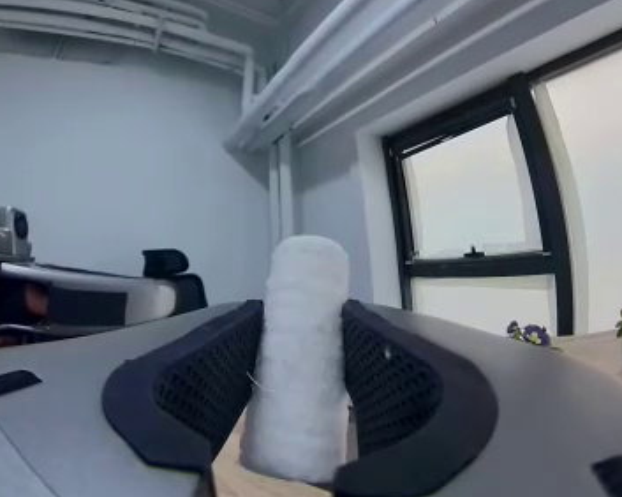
i need the depth for the surface at 175,161
(Unit: m) Digits only. 1.92
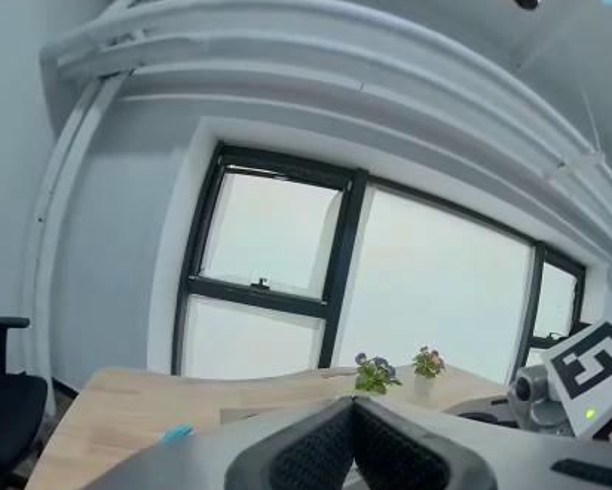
i need the depth for the surface at 361,294
(Unit: m) Digits only. 1.30
